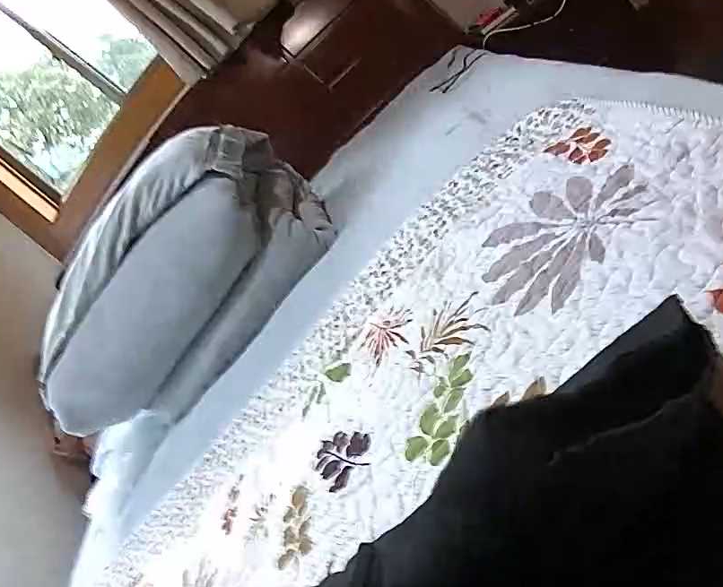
more remote of the point at (x=421, y=219) and the point at (x=135, y=133): point at (x=135, y=133)
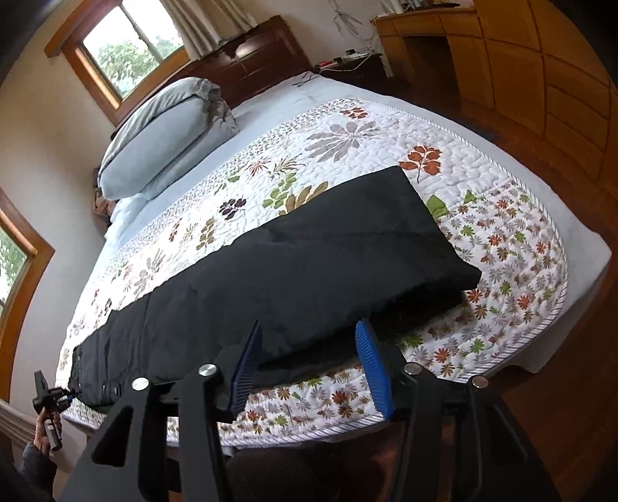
more remote of the point at (x=276, y=384) and the point at (x=305, y=60): point at (x=305, y=60)
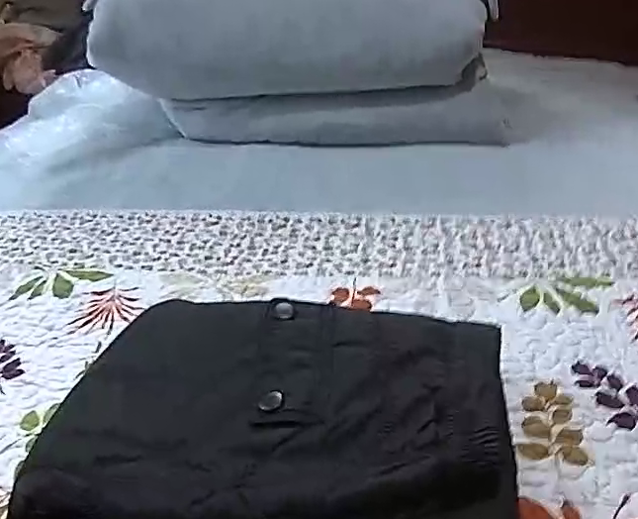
more remote of the point at (x=67, y=44) and the point at (x=414, y=122): point at (x=67, y=44)
